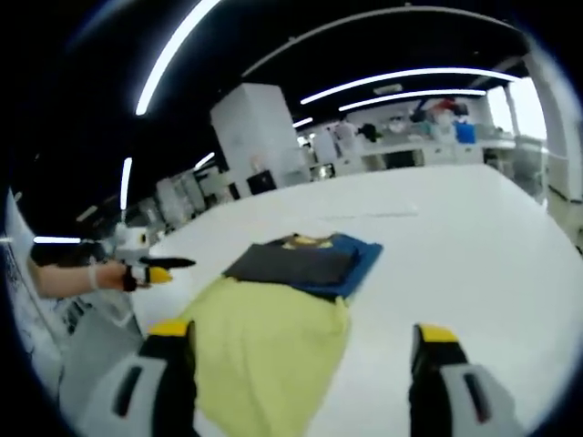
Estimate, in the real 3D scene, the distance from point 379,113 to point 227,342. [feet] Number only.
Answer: 22.5
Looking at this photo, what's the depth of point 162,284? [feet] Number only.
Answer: 1.7
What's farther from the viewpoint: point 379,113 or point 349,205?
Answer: point 379,113
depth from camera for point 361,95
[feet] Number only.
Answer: 15.6
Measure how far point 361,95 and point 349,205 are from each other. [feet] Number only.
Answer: 20.7
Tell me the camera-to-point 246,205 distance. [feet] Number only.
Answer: 4.2
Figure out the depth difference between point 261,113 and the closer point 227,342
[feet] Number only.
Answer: 7.6
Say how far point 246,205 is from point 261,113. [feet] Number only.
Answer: 7.0
